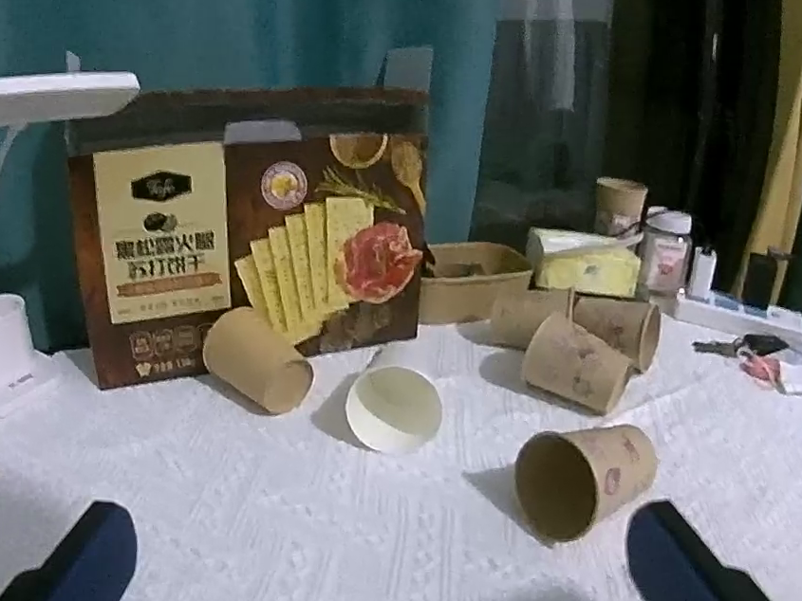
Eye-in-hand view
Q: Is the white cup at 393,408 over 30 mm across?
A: Yes.
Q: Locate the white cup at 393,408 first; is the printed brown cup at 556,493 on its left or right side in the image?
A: Right.
